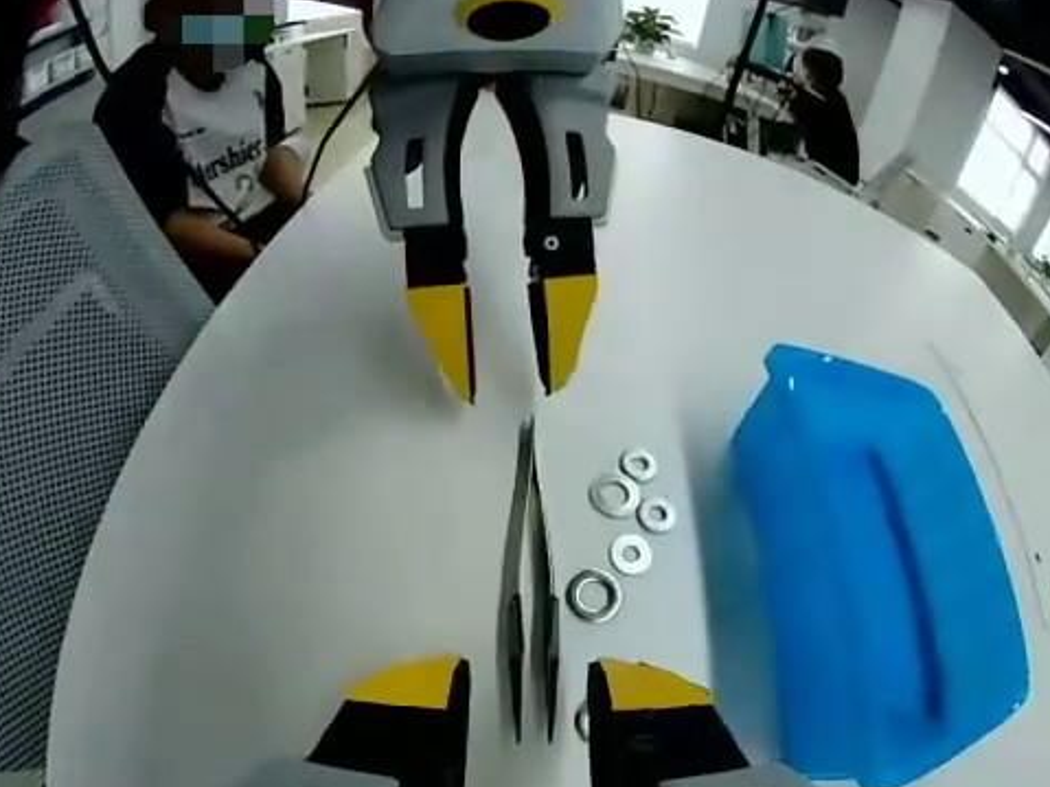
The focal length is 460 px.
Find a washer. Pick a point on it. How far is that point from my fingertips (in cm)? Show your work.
Where the fingertips would meet: pixel (548, 666), depth ~ 12.5 cm
Washer: pixel (590, 579), depth ~ 15.6 cm
Ahead = object depth - fingertip depth = 15.6 - 12.5 = 3.1 cm
Right of the fingertips ~ 1.5 cm
Down from the fingertips ~ -1.8 cm
Total distance = sqrt(ahead**2 + right**2 + down**2) = sqrt(3.1**2 + 1.5**2 + (-1.8)**2) = 3.9 cm
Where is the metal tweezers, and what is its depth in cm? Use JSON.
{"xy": [527, 514], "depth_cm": 16.9}
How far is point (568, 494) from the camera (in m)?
0.176
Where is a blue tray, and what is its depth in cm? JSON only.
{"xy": [893, 617], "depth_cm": 15.6}
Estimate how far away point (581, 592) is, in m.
0.154
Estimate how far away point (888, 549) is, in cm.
17.7
